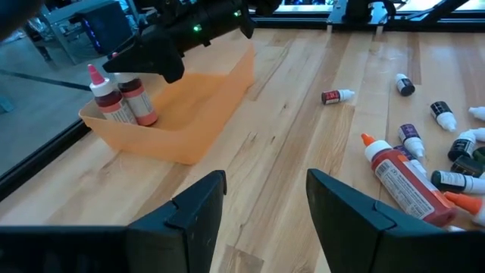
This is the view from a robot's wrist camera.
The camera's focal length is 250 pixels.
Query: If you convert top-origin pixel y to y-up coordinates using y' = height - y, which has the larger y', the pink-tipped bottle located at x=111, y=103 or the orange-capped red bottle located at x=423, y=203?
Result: The pink-tipped bottle
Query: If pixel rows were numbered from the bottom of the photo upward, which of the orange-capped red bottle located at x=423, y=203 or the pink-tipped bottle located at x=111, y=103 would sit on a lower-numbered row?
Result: The orange-capped red bottle
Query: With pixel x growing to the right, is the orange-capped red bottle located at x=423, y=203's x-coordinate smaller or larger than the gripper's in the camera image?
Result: Larger
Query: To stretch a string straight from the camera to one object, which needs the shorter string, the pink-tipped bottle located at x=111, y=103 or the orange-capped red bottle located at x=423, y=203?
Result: The orange-capped red bottle
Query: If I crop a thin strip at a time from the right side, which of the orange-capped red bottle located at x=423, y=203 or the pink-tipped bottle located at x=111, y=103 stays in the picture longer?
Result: The pink-tipped bottle
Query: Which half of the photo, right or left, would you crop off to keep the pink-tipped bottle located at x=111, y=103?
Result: Right
